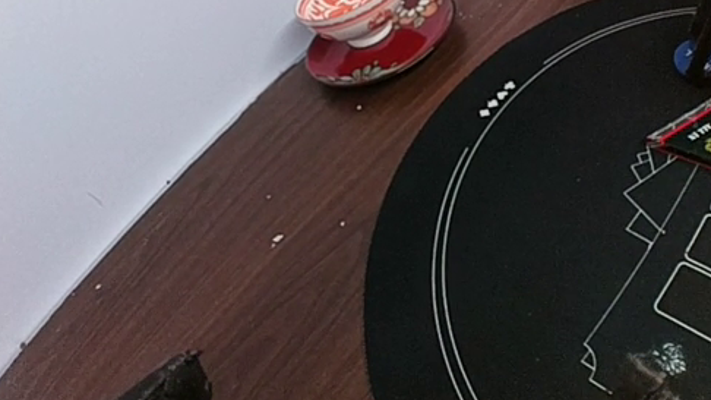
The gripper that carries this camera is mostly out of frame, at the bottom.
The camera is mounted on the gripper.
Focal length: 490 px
> Is the red saucer at (419, 30) still farther away than 20 centimetres along the line the tool tip is pointing? (Y/N)
Y.
> Tell me the sideways distance I'd have to cover to line up with the red saucer at (419, 30). Use centimetres. Round it.
right: 1
